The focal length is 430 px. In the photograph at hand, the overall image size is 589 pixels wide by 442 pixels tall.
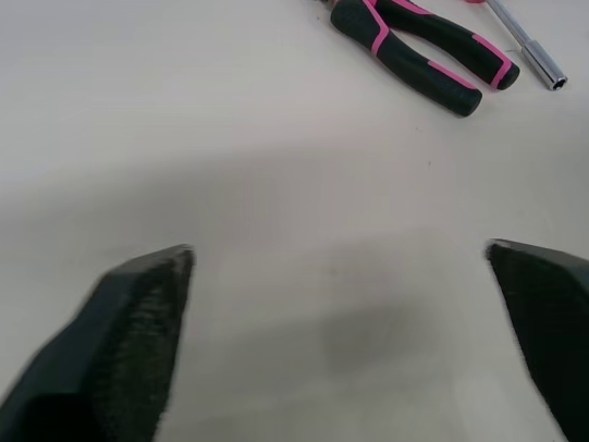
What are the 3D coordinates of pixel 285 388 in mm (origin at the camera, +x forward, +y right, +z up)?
(117, -2, -46)

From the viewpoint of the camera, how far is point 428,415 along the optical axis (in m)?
0.117

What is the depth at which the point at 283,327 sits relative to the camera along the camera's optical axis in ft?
0.410

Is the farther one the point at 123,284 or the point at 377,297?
the point at 377,297

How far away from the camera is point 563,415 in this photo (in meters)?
0.074

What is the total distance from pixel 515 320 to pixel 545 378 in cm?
1.5

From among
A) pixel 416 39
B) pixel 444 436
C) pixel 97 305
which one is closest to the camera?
pixel 97 305

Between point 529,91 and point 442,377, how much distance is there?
146 mm

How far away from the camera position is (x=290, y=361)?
120 mm

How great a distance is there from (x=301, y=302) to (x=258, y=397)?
0.029 m

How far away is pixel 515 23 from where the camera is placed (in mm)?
213

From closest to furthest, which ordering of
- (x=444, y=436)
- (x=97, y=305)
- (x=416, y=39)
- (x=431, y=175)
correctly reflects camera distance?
(x=97, y=305) < (x=444, y=436) < (x=431, y=175) < (x=416, y=39)

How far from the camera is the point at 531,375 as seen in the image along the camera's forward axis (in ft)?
0.279

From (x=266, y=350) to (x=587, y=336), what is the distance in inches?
3.10

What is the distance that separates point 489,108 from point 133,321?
0.177 metres

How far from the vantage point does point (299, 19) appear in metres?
0.206

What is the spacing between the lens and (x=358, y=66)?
0.634ft

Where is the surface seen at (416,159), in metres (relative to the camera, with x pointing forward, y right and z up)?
(0.167, 0.048, 0.024)

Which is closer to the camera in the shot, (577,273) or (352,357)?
(577,273)

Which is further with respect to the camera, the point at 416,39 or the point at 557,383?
the point at 416,39

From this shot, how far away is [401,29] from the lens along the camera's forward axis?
0.688ft

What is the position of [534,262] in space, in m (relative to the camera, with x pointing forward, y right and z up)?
(0.080, 0.046, -0.008)
